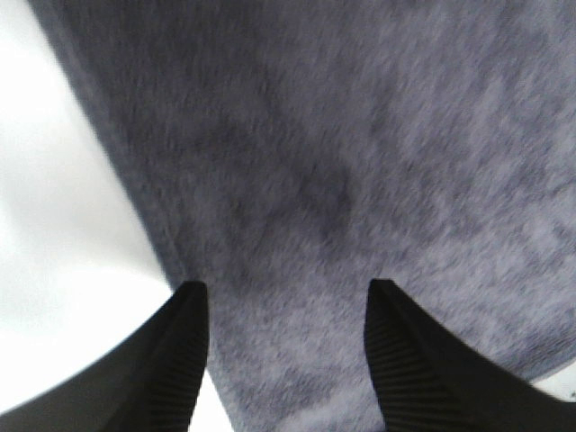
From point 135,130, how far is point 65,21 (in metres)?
0.028

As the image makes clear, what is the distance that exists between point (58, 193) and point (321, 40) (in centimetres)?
8.0

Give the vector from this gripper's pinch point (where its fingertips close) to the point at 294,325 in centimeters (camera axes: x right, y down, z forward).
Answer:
(0.3, 1.1, 2.7)

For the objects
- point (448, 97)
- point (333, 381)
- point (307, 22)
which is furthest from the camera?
point (333, 381)

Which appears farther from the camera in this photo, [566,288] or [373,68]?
[566,288]

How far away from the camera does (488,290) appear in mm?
170

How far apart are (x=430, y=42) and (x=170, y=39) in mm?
74

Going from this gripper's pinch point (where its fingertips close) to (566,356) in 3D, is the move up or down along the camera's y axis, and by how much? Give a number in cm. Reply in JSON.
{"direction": "down", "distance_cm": 3.7}

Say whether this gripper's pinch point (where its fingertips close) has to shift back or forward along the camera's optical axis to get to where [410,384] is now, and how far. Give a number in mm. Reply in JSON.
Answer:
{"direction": "back", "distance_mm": 34}

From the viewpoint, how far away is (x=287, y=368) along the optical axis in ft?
0.500

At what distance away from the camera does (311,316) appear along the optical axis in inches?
5.85

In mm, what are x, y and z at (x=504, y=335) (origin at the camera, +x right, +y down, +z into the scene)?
(88, 56, 181)

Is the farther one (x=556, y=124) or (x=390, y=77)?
(x=556, y=124)

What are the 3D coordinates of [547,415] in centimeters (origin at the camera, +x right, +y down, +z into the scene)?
(3.6, 3.1, 6.2)

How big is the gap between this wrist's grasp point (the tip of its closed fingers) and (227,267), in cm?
2.4

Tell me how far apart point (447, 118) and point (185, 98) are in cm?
8.1

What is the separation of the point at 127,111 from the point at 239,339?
0.078m

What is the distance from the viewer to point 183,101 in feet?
0.377

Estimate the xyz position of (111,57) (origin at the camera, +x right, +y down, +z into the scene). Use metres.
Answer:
(-0.042, -0.033, 0.107)

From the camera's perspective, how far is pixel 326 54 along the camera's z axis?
123 mm

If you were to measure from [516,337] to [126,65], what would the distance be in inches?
6.96

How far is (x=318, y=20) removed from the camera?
11.9 cm

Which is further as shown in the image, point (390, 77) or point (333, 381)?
point (333, 381)

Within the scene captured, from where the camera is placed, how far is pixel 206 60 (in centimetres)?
11.4

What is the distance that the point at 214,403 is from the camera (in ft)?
0.489

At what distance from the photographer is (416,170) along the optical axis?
0.143m

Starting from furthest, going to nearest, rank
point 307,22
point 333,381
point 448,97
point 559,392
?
point 559,392, point 333,381, point 448,97, point 307,22
